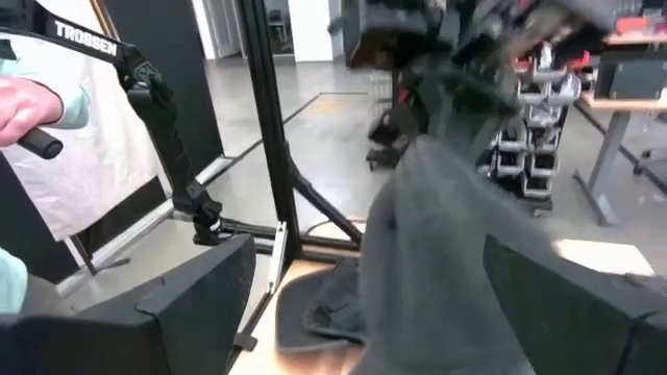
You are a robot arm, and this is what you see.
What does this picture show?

A view from a robot's gripper shows dark grey fabric hanging blurrily in front of the camera, with black robot equipment and a workshop-like room behind it.

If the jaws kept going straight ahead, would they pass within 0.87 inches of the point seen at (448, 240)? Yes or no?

no

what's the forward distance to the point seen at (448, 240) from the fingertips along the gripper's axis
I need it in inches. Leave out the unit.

1.8

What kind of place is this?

An indoor workshop or robotics lab

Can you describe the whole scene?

Dark grey fabric fills the middle of the view between two black gripper fingers, above a light-coloured tabletop. On the left, a person's hand is near a black handle, beside a black arm labelled TROSSEN and a black metal frame. Behind them is a room with a grey floor, a rack of bins and a desk.

